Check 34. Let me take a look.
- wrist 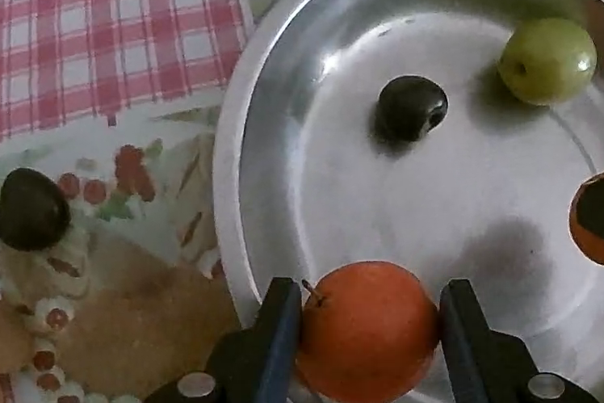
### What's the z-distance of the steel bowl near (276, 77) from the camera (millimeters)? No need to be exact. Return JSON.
{"value_mm": 173}

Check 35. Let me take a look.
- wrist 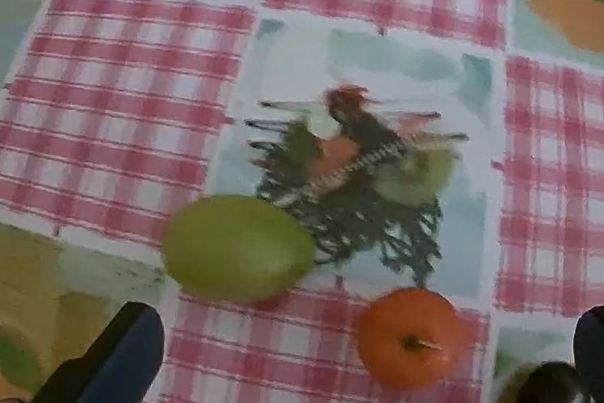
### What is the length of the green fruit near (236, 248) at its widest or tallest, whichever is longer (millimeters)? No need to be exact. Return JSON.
{"value_mm": 57}

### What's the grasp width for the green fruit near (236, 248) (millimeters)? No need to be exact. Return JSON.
{"value_mm": 39}

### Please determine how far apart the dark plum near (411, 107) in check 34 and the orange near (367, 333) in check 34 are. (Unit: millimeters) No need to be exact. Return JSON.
{"value_mm": 100}

